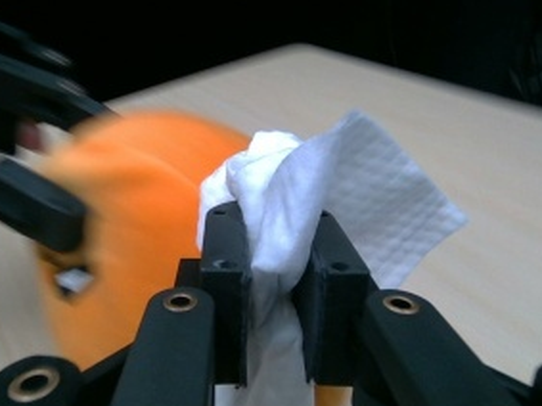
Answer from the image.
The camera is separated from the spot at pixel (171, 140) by 13.7 cm.
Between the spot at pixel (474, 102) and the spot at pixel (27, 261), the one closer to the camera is the spot at pixel (27, 261).
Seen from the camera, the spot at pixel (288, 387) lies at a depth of 8.6 cm.
